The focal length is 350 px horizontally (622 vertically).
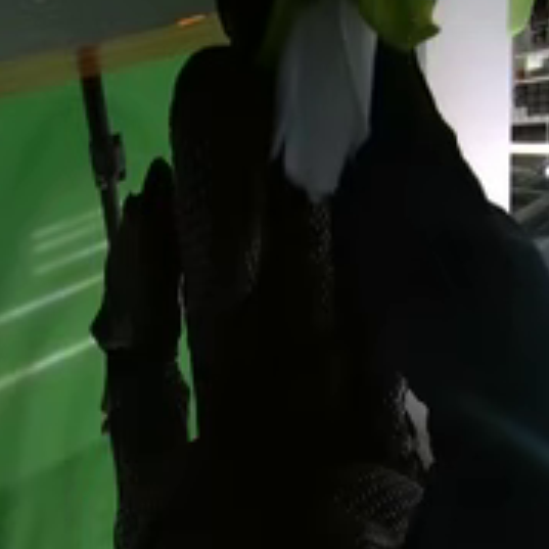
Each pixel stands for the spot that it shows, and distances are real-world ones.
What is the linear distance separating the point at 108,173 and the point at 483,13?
2.42 meters

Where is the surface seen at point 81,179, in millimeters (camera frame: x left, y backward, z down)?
(666, -1163, -184)

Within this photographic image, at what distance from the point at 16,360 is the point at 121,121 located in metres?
0.57

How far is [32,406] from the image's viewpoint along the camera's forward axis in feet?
3.79

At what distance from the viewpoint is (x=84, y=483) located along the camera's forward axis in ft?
4.13

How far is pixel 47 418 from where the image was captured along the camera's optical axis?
1.18m

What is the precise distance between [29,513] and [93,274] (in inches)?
20.19

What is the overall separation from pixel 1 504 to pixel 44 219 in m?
0.56

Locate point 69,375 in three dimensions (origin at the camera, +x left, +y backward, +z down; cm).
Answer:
(72.8, -120.3, 20.1)

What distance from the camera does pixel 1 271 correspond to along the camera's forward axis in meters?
1.08

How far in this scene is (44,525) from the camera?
47.46 inches

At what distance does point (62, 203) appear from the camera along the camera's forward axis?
1145 millimetres

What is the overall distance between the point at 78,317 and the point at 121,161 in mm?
972

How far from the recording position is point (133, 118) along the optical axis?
114.7 centimetres

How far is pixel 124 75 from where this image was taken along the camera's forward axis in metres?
1.12

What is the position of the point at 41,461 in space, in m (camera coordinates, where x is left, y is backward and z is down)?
(0.815, -1.184, 0.368)

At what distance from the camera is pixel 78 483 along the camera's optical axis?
125.0 centimetres
